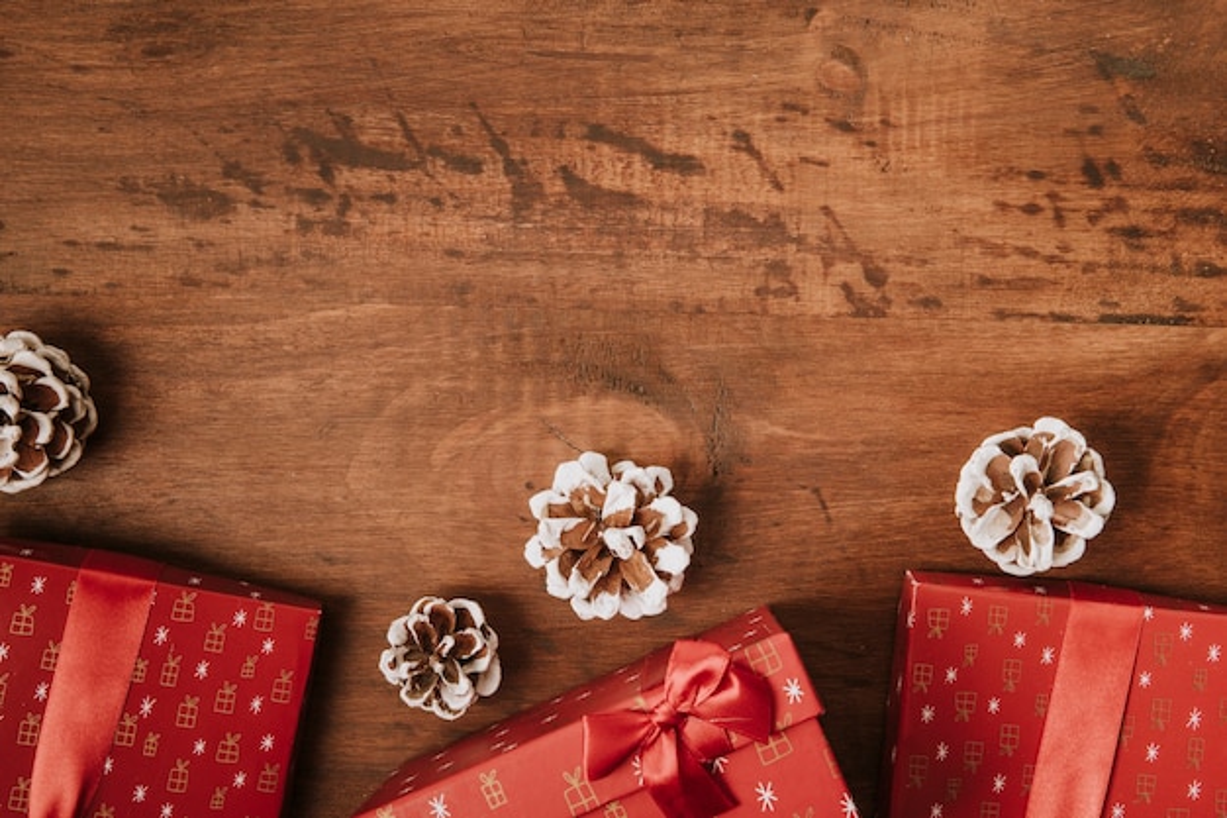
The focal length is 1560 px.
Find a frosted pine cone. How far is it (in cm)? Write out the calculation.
Location: (610, 538)
Endpoints: (555, 481), (667, 595)
Size in the image = √((667 - 555)² + (595 - 481)²) = 160 px
Actual size ≈ 4.9 cm
Distance from the camera = focal length · actual size / size in the image = 1560 · 4.9 / 160 = 47.8 cm
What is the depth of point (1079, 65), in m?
0.503
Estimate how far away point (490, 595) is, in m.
0.514
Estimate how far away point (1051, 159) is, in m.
0.505
